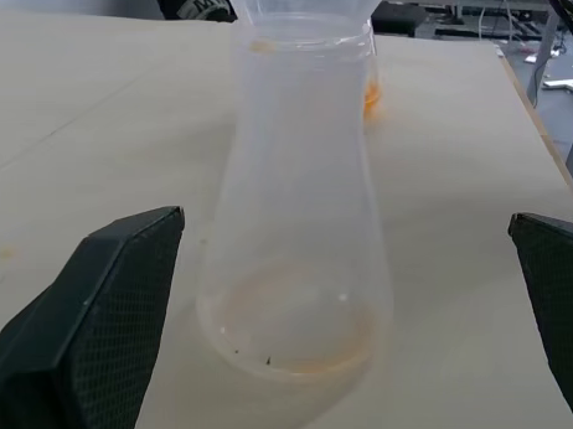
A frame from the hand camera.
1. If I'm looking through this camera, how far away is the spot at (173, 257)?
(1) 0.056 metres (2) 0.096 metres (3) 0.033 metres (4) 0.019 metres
(2)
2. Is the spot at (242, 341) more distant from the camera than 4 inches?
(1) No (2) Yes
(2)
